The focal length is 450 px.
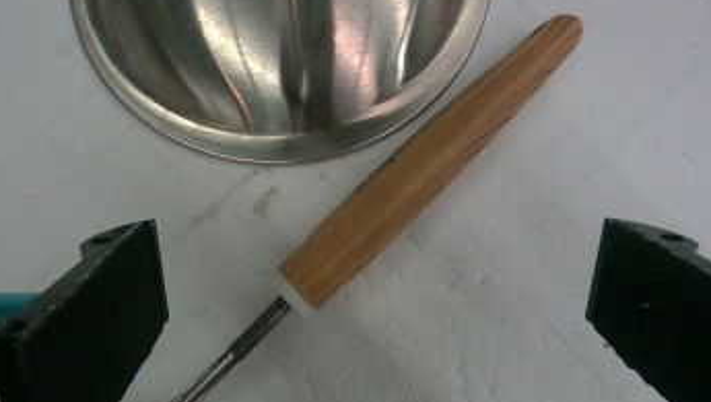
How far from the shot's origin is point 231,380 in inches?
5.32

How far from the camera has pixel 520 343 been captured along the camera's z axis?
0.466ft

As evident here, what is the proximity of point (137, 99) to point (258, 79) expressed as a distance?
4.1 cm

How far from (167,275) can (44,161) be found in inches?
2.27

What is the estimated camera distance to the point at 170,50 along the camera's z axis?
148 mm

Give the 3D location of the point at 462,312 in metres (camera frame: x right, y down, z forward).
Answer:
(0.034, 0.035, 0.143)

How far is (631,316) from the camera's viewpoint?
0.085 m

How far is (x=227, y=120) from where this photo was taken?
0.474 ft

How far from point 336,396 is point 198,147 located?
0.298 feet

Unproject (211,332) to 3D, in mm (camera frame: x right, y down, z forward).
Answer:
(-46, 42, 137)

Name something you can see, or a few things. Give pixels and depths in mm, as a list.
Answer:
- wooden handle (431, 161): 129 mm

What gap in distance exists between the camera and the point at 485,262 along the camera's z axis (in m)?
0.146

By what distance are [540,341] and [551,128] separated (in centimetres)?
7.0

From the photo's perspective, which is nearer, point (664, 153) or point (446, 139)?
point (446, 139)

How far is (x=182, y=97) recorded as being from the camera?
0.476 feet

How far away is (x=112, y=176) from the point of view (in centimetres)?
14.4

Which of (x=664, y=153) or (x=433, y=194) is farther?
(x=664, y=153)
